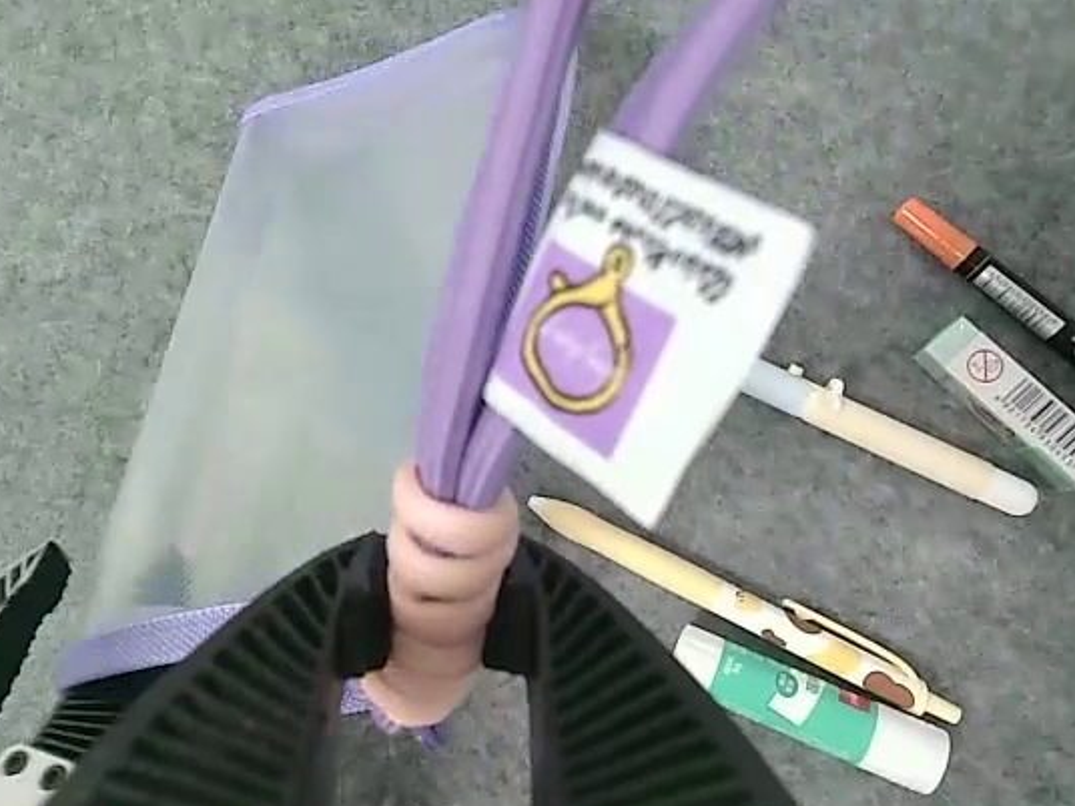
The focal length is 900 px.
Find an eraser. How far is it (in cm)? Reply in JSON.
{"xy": [1017, 406], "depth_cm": 26.9}
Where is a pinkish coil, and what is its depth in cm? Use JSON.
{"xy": [448, 626], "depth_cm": 11.8}
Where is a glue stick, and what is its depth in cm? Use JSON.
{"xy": [807, 696], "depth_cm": 27.0}
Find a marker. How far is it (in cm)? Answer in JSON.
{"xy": [1009, 295], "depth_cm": 28.4}
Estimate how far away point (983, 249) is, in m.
0.29
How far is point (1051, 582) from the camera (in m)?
0.28
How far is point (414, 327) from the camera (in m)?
0.31
